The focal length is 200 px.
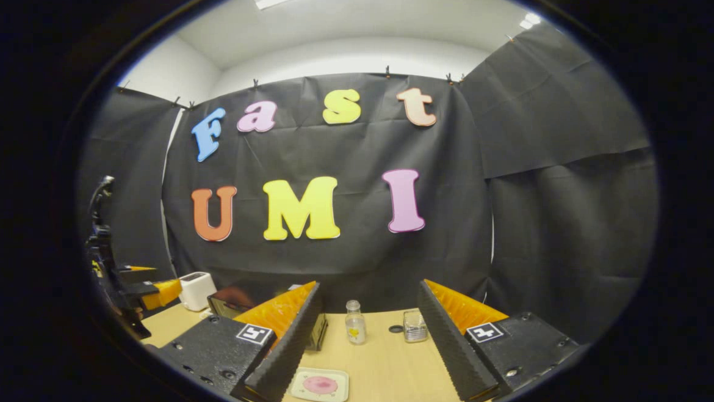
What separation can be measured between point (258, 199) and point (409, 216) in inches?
27.14

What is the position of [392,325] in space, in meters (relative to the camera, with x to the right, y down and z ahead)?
(0.127, 0.521, 0.579)

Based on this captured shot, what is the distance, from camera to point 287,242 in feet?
2.652

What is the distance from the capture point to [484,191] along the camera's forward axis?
799 millimetres

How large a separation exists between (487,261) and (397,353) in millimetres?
661

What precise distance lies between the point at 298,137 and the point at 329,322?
3.026 ft

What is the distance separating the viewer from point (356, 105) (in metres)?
0.867

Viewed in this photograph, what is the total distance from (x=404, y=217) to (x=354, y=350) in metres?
0.615

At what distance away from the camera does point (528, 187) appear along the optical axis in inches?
21.29

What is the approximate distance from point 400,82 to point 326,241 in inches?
40.49

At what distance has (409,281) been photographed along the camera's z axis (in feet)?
2.564

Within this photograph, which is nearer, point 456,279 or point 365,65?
point 456,279

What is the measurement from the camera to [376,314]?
67.7 cm

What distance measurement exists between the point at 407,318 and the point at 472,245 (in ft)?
1.637

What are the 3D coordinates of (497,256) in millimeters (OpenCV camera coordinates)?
(651, 286, 705)

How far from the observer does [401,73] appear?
908 millimetres

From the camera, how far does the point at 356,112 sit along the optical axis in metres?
0.863

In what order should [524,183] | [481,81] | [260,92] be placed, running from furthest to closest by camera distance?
[260,92] > [481,81] > [524,183]

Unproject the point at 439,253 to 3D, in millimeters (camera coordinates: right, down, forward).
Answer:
(370, 264, 793)

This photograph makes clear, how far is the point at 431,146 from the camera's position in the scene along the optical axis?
2.706 feet

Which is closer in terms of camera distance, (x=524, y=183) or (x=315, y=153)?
(x=524, y=183)

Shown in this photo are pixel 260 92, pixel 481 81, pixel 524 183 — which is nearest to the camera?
pixel 524 183

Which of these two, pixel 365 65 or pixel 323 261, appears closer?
pixel 323 261
